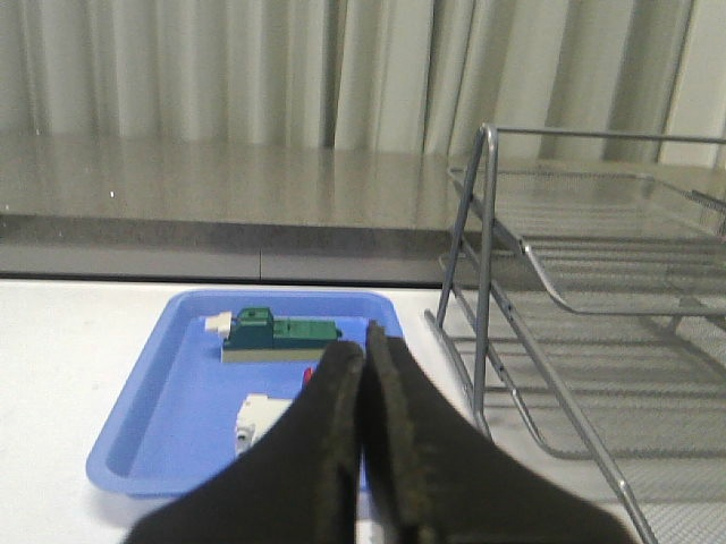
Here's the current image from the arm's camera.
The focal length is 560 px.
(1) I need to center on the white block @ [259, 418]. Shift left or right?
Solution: Left
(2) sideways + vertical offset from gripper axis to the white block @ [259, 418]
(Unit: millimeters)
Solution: 78 mm left and 207 mm down
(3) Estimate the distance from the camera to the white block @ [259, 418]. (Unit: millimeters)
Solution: Around 440 mm
